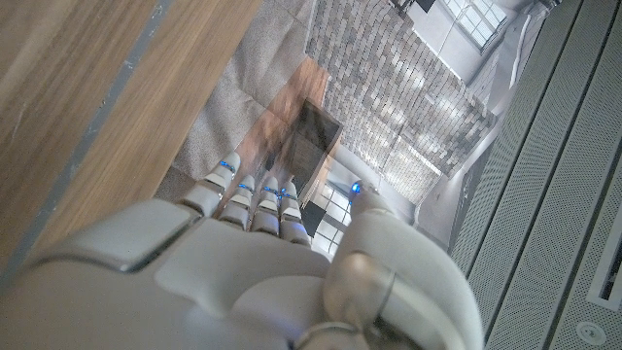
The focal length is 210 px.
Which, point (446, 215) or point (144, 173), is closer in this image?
point (144, 173)

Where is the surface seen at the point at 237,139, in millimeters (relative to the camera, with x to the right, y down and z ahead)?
(-163, -89, 505)

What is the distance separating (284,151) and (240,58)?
0.725ft

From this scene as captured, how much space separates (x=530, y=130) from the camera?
1343 millimetres

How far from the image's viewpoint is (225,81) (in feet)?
1.63

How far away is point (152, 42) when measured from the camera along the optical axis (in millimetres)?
237

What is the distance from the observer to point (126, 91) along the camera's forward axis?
23.6cm

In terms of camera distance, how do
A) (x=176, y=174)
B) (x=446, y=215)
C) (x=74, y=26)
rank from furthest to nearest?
(x=446, y=215), (x=176, y=174), (x=74, y=26)

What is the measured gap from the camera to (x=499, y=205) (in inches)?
50.88

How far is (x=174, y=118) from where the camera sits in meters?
0.37

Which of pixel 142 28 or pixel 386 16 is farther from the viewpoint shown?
pixel 386 16

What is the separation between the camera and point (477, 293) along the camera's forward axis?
1173mm

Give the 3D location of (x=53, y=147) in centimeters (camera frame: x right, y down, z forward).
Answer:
(-22.1, -2.7, 18.8)

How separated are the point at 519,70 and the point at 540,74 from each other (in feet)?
3.52

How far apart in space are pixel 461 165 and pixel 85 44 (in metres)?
0.85

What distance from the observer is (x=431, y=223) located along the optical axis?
2.179ft

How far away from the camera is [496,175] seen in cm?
138.4

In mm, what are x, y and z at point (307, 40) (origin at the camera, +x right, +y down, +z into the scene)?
(2, -327, 545)

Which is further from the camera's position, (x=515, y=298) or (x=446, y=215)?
(x=515, y=298)

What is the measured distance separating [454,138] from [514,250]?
2.916 ft

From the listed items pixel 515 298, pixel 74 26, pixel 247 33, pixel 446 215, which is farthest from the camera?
pixel 515 298

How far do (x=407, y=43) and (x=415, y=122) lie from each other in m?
0.22

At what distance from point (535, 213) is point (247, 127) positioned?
1.50 m
